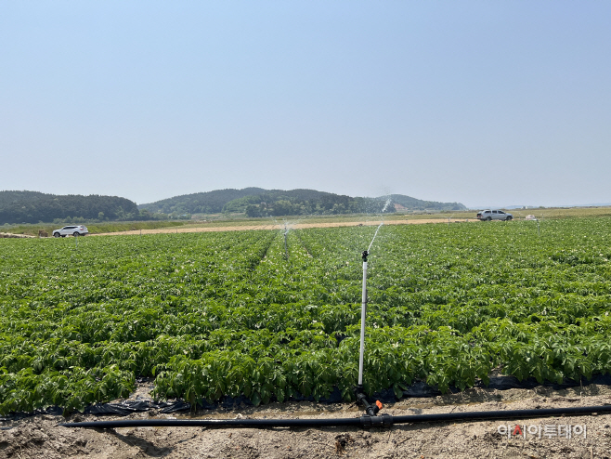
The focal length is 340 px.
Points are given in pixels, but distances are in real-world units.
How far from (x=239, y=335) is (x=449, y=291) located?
6.00 metres

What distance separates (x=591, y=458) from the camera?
366cm

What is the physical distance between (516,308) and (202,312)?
717 cm

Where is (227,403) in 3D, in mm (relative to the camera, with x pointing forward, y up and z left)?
(5203, -2632, 1172)

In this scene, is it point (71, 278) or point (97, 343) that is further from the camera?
point (71, 278)

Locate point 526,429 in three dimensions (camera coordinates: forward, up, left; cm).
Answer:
(418, -243, -268)

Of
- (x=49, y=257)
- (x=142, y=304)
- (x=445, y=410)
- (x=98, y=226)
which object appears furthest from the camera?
(x=98, y=226)

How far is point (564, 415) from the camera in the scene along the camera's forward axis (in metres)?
4.43

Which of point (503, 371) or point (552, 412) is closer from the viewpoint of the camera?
point (552, 412)

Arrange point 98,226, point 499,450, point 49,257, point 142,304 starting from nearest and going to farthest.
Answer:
point 499,450, point 142,304, point 49,257, point 98,226

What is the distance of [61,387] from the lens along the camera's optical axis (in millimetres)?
5090

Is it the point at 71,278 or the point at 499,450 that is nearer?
the point at 499,450

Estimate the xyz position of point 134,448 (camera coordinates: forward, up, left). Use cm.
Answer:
(415, -264, 206)

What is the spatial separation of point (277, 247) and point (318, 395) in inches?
782

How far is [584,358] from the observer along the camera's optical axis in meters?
5.19

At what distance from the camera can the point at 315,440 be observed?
4.21 metres

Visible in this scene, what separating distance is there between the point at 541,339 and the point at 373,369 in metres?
2.84

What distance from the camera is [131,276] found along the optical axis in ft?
45.2

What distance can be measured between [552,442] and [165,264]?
15.7 metres

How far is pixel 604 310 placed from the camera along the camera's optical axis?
25.2 ft

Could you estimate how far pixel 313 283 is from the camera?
10805mm

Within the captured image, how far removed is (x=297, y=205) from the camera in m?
58.2

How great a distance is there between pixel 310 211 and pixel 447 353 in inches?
1471
